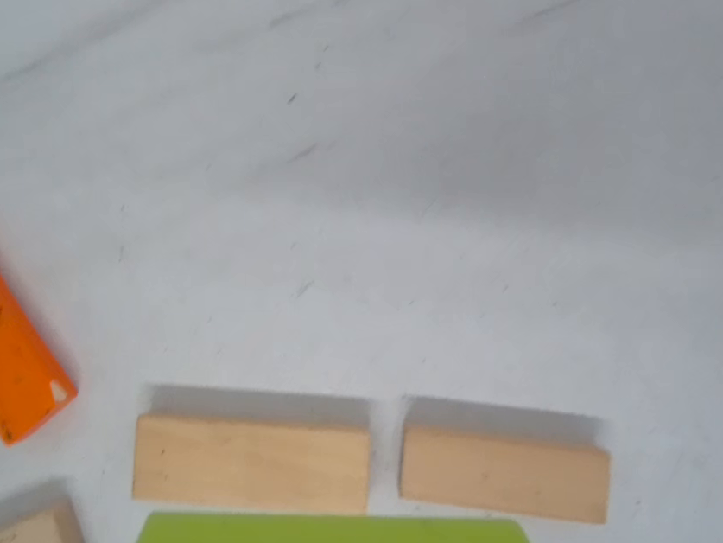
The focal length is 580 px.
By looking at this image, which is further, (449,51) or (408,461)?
(449,51)

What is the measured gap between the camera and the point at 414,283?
0.231m

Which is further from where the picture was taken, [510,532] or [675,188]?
[675,188]

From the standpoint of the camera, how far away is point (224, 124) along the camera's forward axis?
0.235m

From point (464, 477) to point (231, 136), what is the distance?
15.3 cm

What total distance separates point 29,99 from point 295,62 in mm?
112

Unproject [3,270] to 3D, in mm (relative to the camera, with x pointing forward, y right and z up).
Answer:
(232, -148, 1)

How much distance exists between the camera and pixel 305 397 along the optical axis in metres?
0.229

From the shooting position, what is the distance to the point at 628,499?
226mm

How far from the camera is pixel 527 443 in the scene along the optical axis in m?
0.214

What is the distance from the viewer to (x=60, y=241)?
0.763 feet

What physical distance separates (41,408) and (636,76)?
260 millimetres

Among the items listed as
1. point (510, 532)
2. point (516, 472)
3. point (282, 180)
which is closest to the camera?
point (510, 532)

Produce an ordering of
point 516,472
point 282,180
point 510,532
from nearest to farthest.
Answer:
1. point 510,532
2. point 516,472
3. point 282,180

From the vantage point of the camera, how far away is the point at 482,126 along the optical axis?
0.769 feet

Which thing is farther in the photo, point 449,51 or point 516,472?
point 449,51

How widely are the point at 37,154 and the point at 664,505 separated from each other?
28.0 cm

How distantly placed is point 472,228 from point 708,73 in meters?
0.107

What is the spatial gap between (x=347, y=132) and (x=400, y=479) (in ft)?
0.418

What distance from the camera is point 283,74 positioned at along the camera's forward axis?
0.774 ft

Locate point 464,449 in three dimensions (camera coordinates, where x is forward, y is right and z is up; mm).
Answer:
(214, 37, -61)

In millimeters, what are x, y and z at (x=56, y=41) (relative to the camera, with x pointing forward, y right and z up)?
(237, -128, 89)

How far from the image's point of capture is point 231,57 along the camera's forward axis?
0.776ft
